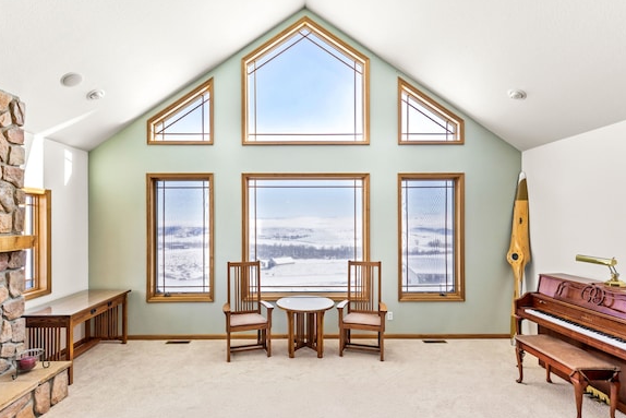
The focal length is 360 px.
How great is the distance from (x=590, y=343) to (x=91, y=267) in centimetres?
527

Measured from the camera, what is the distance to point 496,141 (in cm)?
477

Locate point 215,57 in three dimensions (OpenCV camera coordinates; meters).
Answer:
(-1.20, -1.85, 4.39)

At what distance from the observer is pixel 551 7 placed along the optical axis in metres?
2.72

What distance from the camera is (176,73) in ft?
13.6

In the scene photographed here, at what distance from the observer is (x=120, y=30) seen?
3.01m

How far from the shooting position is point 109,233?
4.55m

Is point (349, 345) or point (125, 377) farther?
point (349, 345)

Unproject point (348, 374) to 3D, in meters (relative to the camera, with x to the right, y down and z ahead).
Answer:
(0.34, 1.62, 3.56)

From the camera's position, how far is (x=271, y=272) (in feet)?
15.6

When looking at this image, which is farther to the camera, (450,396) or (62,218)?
(62,218)

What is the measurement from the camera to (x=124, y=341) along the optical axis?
4370 mm

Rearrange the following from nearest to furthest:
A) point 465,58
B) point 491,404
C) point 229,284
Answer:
point 491,404
point 465,58
point 229,284

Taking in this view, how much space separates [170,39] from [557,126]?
4056mm

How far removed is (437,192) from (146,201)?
12.4 ft

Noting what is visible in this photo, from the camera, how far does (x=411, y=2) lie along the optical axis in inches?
135

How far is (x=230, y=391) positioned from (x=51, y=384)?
1448 millimetres

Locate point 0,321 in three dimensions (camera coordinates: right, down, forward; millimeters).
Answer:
(-2485, 893, 2795)

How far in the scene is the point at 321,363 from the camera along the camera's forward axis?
381 cm

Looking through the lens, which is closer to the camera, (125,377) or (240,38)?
(125,377)

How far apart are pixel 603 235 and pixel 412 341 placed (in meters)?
2.30

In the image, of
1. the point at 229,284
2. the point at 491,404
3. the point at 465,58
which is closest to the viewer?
the point at 491,404

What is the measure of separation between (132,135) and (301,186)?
226cm
